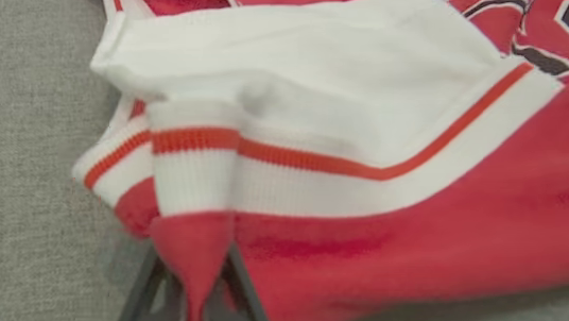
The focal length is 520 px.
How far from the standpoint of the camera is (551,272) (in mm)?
163

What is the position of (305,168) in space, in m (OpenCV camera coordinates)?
(0.005, 0.002, 0.146)

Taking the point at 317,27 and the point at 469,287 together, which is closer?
the point at 469,287

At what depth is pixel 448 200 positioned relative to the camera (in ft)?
0.542

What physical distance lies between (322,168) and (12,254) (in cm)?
9.2

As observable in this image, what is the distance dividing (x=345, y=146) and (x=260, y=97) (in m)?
0.029

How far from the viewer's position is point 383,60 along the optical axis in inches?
7.57

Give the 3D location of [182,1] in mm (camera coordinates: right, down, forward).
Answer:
(-44, -68, 226)

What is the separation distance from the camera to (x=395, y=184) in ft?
0.534

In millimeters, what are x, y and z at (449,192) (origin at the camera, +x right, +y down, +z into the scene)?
(48, 10, 167)

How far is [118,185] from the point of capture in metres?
0.118

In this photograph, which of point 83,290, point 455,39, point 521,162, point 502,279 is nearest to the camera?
point 83,290

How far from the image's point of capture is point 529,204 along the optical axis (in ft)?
0.567

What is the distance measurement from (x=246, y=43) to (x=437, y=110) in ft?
0.222

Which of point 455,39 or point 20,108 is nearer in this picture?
point 20,108

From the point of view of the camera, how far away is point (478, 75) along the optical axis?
0.195m

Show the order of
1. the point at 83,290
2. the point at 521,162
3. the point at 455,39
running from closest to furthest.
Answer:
the point at 83,290, the point at 521,162, the point at 455,39

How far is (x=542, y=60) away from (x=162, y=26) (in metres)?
0.148

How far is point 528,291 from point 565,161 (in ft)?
0.142

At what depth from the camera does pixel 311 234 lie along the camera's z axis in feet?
0.454

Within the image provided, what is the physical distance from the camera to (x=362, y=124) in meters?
0.175

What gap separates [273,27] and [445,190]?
8.3 centimetres

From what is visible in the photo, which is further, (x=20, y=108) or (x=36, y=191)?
(x=20, y=108)
